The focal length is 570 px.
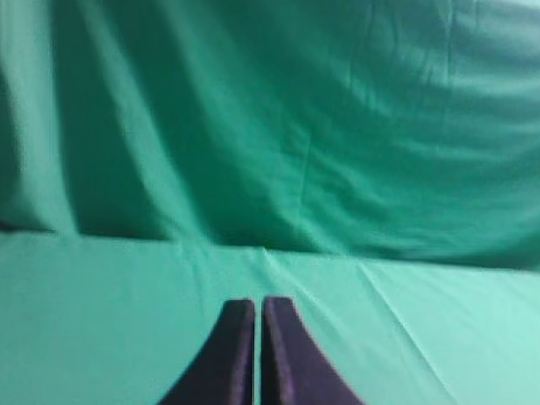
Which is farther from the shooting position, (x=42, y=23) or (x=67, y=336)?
(x=42, y=23)

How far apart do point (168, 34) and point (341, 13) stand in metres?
0.204

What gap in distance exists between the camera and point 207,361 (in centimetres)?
9.0

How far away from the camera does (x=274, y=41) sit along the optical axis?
0.677 metres

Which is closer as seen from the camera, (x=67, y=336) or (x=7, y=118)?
(x=67, y=336)

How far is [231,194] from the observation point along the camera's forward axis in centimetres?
74.6

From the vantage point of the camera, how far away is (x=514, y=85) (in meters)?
0.754

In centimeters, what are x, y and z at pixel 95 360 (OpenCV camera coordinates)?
(-15.0, 13.4, 49.1)

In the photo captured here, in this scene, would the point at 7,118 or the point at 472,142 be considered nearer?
the point at 7,118

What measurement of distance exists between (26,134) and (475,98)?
554mm

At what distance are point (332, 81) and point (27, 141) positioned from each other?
36.8 centimetres

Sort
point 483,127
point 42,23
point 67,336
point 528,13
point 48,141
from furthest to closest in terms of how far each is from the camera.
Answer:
1. point 483,127
2. point 528,13
3. point 48,141
4. point 42,23
5. point 67,336

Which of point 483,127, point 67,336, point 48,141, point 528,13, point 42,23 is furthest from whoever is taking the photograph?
point 483,127

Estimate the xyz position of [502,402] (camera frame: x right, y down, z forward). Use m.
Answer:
(0.215, 0.185, 0.548)

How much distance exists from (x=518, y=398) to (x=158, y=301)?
1.183 ft

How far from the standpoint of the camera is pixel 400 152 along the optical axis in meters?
0.768

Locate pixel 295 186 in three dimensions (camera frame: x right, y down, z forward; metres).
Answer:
(0.034, -0.022, 0.764)

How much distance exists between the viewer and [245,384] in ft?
0.278

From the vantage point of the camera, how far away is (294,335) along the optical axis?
10.0 cm

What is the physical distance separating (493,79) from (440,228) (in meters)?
0.218

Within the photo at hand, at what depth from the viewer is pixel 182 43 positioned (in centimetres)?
65.7

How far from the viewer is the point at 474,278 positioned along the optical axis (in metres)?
0.801

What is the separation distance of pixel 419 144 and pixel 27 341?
0.528 metres
